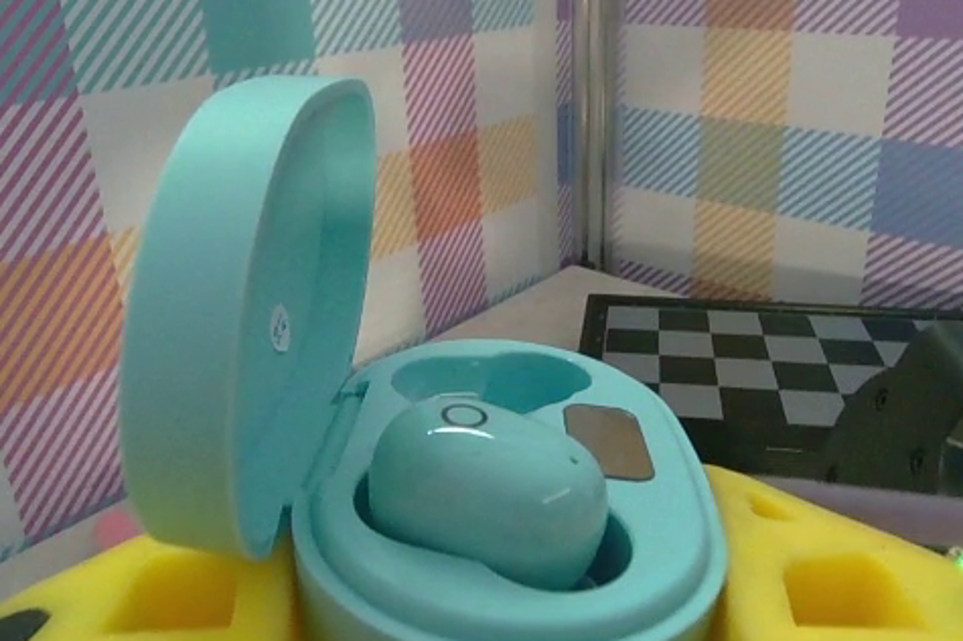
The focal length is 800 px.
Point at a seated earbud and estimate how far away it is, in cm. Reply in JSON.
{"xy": [471, 479], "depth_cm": 6.3}
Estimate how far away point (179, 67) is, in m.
0.516
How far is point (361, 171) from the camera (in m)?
0.096
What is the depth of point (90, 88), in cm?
47.5
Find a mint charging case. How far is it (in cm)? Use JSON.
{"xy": [282, 280], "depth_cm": 8.3}
